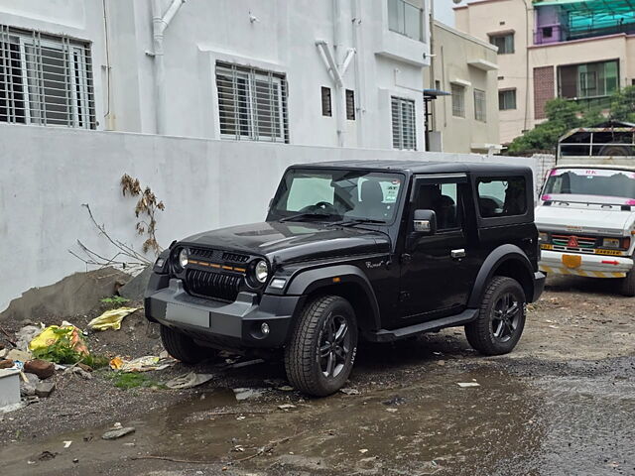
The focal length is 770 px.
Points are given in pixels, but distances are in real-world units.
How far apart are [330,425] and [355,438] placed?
0.30 metres

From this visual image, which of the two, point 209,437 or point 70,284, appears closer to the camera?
point 209,437

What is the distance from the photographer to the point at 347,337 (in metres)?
6.17

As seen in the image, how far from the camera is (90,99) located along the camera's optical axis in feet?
36.1

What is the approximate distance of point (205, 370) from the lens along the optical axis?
682 cm

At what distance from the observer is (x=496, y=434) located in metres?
5.17

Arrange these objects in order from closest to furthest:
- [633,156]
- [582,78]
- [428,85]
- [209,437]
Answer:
1. [209,437]
2. [633,156]
3. [428,85]
4. [582,78]

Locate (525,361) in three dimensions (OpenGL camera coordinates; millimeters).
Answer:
(1994, -1185, -7344)

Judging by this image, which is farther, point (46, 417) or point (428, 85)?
point (428, 85)

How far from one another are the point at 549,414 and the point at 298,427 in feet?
6.12

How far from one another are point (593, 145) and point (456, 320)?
1447cm

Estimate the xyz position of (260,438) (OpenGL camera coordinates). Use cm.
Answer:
(-38, -133, -507)

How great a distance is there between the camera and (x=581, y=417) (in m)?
5.51

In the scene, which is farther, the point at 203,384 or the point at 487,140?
the point at 487,140

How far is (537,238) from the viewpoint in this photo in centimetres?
819

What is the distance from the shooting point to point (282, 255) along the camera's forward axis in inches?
229

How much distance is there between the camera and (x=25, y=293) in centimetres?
796

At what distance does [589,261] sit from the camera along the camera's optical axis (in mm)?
11188

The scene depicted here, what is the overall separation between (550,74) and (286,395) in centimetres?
4019

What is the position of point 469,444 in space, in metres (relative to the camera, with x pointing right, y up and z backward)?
(0.99, -1.34, -4.97)

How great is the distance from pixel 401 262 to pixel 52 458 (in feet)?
10.4

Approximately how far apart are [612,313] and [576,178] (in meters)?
3.19

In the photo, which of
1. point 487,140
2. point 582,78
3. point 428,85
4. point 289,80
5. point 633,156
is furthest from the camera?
point 582,78
